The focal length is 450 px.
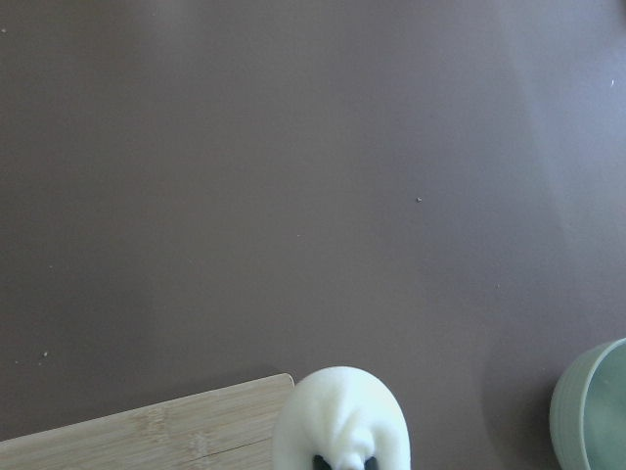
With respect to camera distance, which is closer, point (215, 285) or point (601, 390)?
point (215, 285)

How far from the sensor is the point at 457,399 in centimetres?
34.4

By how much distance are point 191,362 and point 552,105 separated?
403mm

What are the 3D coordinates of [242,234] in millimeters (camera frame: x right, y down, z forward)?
(-50, -2, 322)

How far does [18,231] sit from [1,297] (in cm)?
4.1

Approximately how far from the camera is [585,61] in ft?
1.545

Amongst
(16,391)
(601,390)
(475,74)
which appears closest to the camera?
(16,391)

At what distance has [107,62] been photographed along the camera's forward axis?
12.54 inches

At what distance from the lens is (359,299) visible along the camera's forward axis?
0.337 meters

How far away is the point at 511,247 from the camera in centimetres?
38.9

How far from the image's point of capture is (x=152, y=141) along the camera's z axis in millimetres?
316

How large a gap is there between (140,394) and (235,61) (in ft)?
0.808

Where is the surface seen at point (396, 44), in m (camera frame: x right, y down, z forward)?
(0.073, -0.170, 0.400)

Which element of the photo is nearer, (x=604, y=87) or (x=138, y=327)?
(x=138, y=327)

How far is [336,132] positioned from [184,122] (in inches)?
4.60

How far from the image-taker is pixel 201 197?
319mm

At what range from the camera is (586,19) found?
487mm

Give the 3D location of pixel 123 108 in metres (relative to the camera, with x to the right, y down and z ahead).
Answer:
(-0.131, -0.090, 0.315)

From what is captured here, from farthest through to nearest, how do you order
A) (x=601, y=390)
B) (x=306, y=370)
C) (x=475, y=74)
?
(x=475, y=74), (x=601, y=390), (x=306, y=370)

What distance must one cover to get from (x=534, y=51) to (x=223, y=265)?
1.227 ft

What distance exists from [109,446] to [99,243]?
0.400ft

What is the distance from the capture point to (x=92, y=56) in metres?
0.316
